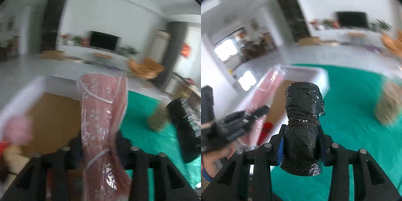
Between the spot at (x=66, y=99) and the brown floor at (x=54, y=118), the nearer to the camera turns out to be the brown floor at (x=54, y=118).
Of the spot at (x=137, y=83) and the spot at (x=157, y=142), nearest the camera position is the spot at (x=157, y=142).
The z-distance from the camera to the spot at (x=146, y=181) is 39 mm.
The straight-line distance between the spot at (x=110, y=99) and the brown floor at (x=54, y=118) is 291 mm.
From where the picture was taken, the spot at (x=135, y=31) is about 2095 mm away.
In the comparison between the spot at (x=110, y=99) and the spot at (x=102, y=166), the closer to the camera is the spot at (x=102, y=166).
